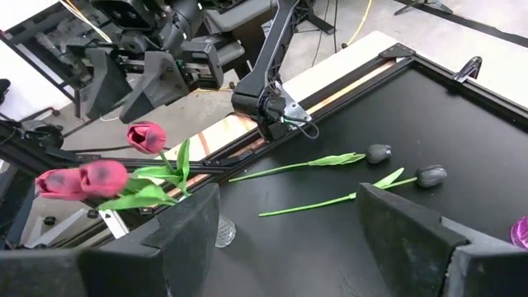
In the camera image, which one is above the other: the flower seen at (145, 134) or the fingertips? the flower seen at (145, 134)
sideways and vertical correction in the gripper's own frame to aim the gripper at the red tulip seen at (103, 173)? left: 6.3 inches; down: 1.9 inches
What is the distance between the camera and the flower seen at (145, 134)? 10.4 inches
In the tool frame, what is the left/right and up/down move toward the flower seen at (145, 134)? left: 5.2 inches; down: 0.9 inches
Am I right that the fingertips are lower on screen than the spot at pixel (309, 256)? no
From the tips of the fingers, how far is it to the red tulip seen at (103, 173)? 8.1 inches
